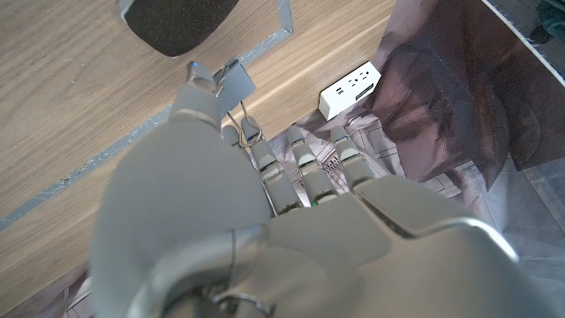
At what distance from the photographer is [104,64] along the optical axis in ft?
0.645

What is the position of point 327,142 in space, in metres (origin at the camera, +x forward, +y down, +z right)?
(0.487, -0.047, 0.120)

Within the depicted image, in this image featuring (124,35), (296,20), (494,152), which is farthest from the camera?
(494,152)

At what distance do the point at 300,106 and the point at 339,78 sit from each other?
10.7 cm

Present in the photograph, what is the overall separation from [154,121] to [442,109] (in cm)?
61.8

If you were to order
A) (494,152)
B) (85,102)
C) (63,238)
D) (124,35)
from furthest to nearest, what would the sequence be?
(494,152) > (63,238) > (85,102) > (124,35)

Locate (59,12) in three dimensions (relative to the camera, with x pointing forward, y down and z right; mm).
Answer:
(154, -107, -169)

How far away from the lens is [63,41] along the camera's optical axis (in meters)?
0.167

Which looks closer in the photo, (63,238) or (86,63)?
(86,63)

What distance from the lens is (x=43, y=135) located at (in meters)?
0.220

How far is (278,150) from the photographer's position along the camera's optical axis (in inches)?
21.98

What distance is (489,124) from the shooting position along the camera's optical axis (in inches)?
17.91

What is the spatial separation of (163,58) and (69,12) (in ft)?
0.245

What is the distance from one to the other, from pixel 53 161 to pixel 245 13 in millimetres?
295

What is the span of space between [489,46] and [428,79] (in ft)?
0.373

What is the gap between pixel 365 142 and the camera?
0.497 meters

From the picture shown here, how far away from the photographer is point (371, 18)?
0.354 m

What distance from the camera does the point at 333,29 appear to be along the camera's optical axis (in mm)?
324

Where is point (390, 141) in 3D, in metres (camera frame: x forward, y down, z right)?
(0.471, -0.048, 0.268)

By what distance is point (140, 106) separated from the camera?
9.99 inches

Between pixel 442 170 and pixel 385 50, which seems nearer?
pixel 442 170

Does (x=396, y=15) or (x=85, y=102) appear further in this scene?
(x=396, y=15)

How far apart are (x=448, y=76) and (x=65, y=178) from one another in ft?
2.576
